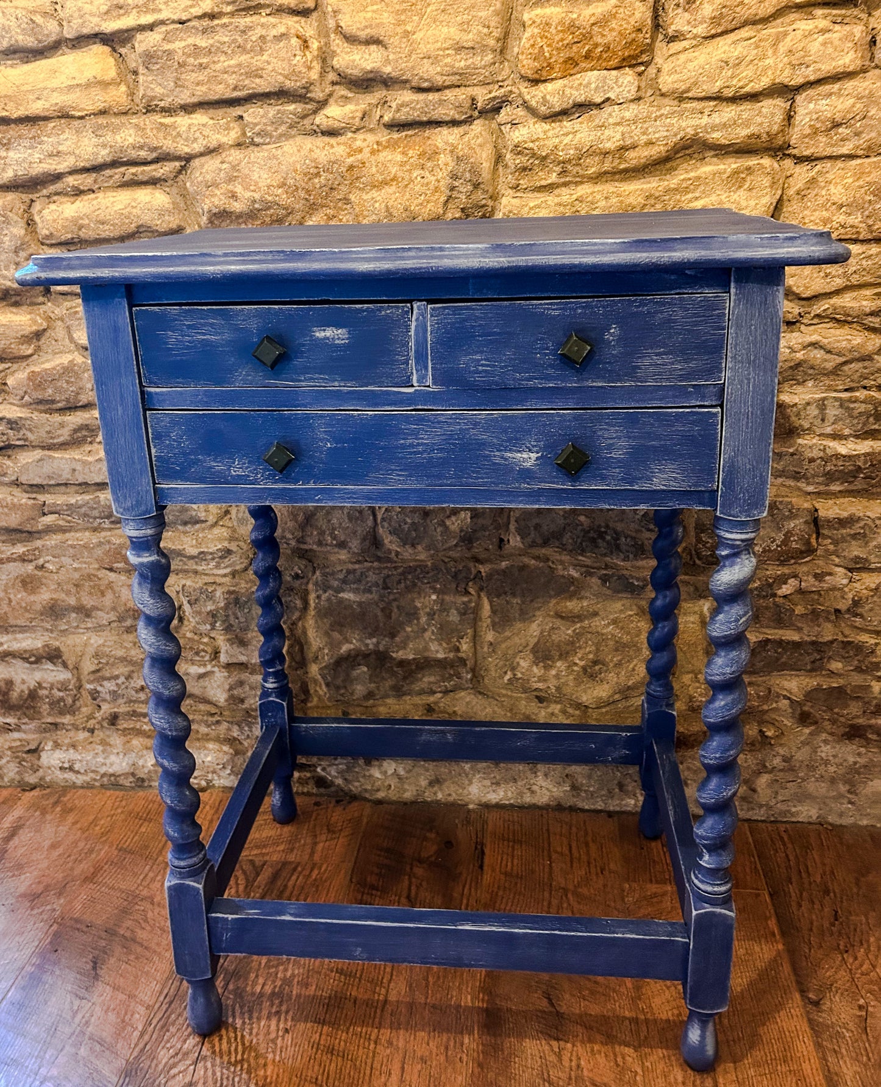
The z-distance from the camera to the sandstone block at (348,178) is 55 inches.
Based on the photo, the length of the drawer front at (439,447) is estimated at 18 inches.
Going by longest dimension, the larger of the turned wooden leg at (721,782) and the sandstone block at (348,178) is the turned wooden leg.
